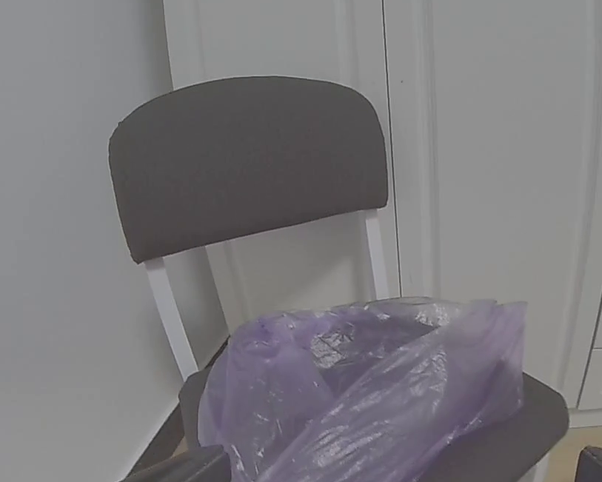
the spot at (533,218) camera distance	58 centimetres
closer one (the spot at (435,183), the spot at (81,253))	the spot at (435,183)
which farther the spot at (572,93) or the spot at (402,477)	the spot at (572,93)
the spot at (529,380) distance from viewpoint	38 centimetres
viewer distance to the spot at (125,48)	87 centimetres
